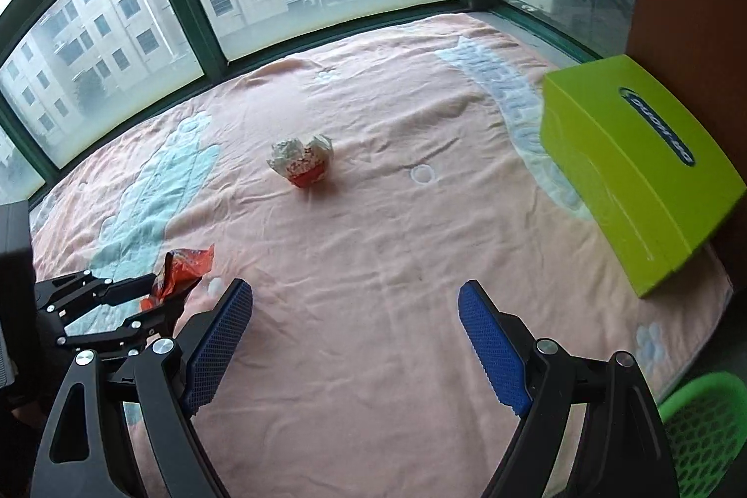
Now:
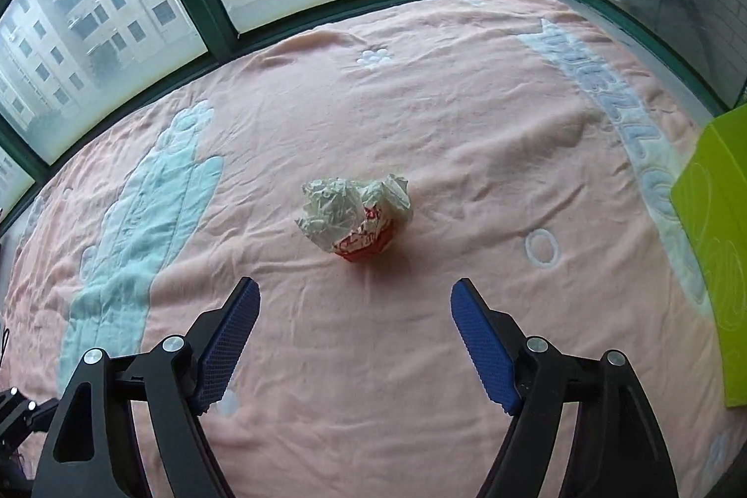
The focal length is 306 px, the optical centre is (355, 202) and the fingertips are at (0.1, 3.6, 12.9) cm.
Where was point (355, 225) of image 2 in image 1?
[298, 158]
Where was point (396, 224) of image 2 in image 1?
[325, 163]
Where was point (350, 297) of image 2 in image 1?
[299, 208]
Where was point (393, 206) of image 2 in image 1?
[321, 148]
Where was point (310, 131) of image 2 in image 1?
[279, 124]
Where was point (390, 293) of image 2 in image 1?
[323, 203]
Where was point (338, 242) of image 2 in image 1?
[289, 166]
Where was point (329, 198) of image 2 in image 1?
[285, 145]
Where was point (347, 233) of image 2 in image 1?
[293, 161]
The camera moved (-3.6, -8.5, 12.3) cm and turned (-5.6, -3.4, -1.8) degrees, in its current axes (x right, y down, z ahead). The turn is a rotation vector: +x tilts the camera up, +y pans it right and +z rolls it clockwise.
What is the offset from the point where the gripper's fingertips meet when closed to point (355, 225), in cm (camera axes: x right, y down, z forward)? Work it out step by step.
In image 1: (298, 158)
Lens distortion: small
Corrected for the turn = (298, 158) rotated by (5.6, 3.4, 1.8) degrees = (318, 126)
Disparity in y = 126 − 225 = -99 px
Pixels from centre = 126 − 202 = -76 px
Depth = (focal length × move down − pixels from centre × move ahead) / disparity = (306 × (-8.5) − (-76) × 12.3) / (-99) = (-2601 − (-934.8)) / (-99) = -1666.2 / (-99) = 16.8 cm
Right of the camera = (x − centre x) × depth / focal length = (355 − 355) × 16.8 / 306 = 0.0 cm
Down from the camera = (y − centre y) × depth / focal length = (225 − 202) × 16.8 / 306 = 1.3 cm
Offset = (right, down, depth) − fingertips = (0.0, 1.3, 16.8) − (0.1, 3.6, 12.9) = (-0.1, -2.3, 3.9) cm
Between the fingers? no
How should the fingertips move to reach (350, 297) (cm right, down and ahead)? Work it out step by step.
In image 1: (299, 208)
Lens distortion: small
Corrected for the turn = (299, 208) rotated by (5.6, 3.4, 1.8) degrees = (318, 177)
Disparity in y = 177 − 297 = -120 px
Pixels from centre = 177 − 202 = -25 px
Depth = (focal length × move down − pixels from centre × move ahead) / disparity = (306 × (-8.5) − (-25) × 12.3) / (-120) = (-2601 − (-307.5)) / (-120) = -2293.5 / (-120) = 19.1 cm
Right of the camera ≈ -0.3 cm
Down from the camera ≈ 6.2 cm
Offset = (right, down, depth) − fingertips = (-0.3, 6.2, 19.1) − (0.1, 3.6, 12.9) = (-0.4, 2.6, 6.2) cm
Between the fingers? no
